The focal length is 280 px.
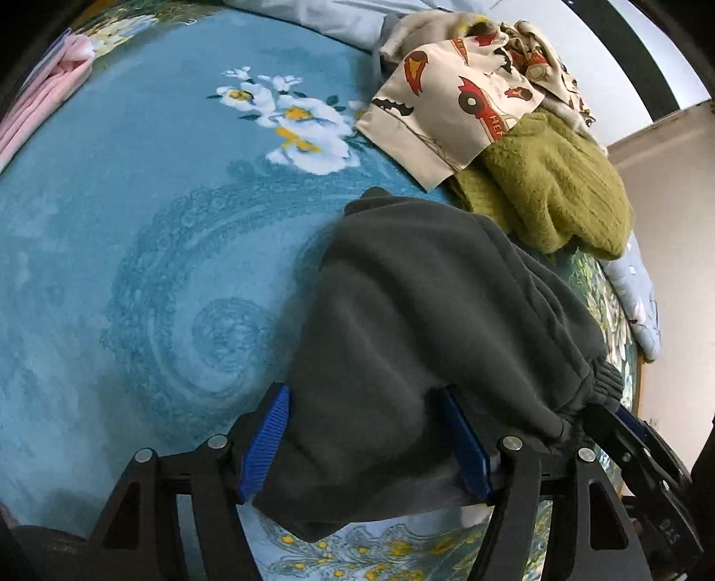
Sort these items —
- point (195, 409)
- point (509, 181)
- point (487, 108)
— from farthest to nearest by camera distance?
point (509, 181)
point (487, 108)
point (195, 409)

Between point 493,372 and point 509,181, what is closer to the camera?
point 493,372

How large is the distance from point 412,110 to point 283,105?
0.402 ft

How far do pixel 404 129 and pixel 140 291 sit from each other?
251mm

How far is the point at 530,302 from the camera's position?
0.11 m

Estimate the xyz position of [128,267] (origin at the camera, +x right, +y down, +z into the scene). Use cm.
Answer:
(-15.0, -3.1, 12.8)

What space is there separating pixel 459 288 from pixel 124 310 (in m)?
0.19

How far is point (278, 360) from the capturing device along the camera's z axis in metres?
0.16

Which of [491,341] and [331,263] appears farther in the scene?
[331,263]

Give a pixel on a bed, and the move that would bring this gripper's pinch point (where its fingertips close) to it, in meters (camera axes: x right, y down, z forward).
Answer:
(134, 249), offset (-0.149, -0.078, 0.000)

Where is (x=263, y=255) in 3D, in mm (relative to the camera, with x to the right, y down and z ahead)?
(-64, -39, 168)

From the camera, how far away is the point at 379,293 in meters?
0.12

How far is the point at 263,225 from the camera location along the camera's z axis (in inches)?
6.77

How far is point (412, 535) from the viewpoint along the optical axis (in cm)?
17.1

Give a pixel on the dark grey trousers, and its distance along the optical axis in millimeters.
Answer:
[424, 313], 111 millimeters

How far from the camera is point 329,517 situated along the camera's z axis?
98 millimetres

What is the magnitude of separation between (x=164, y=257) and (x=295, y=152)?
0.13 m

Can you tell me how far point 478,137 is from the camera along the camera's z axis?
0.622ft

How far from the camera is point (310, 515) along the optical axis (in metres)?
0.10
